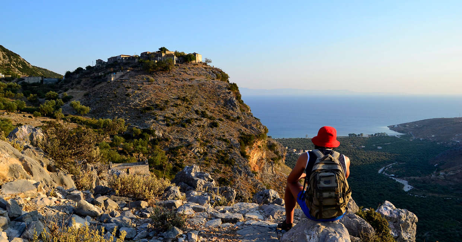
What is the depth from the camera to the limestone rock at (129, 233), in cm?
358.2
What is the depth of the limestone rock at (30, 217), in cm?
310.5
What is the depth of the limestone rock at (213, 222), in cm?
447.7
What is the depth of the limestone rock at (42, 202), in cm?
390.2
